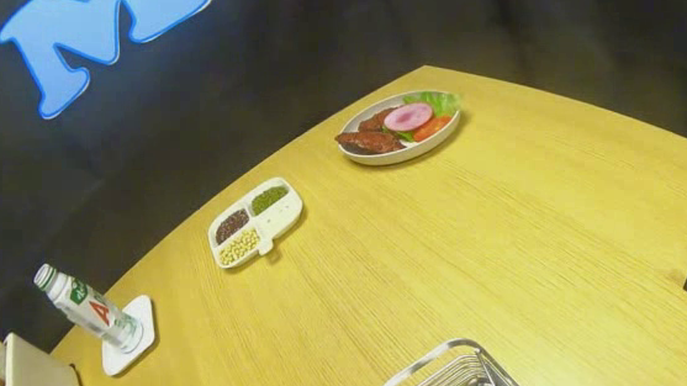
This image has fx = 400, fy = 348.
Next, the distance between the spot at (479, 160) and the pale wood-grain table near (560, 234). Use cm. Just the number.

19.5

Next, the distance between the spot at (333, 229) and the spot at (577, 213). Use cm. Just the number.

30.4

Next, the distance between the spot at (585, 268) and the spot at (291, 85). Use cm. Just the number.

68.5

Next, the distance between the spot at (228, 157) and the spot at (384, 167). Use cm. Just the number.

35.7

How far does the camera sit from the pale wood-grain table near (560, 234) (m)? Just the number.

0.360

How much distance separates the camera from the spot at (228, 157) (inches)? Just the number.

31.8

